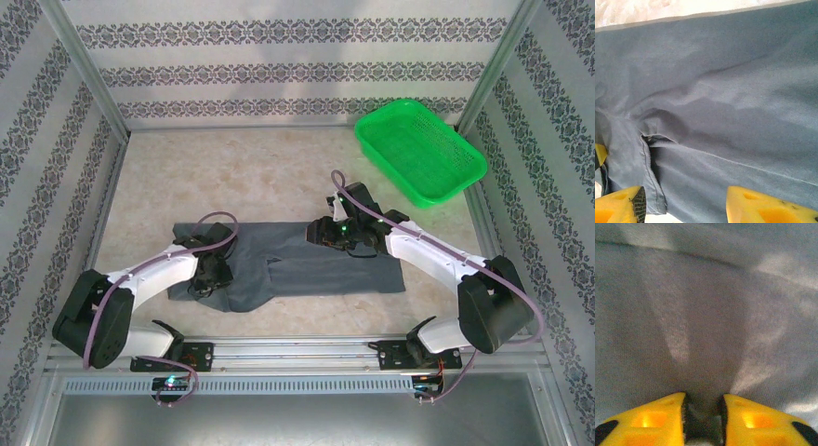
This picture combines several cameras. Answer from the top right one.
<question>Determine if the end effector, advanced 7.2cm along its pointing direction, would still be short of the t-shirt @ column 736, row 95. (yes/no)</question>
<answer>Yes.</answer>
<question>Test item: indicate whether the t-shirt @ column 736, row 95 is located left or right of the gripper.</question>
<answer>Right.</answer>
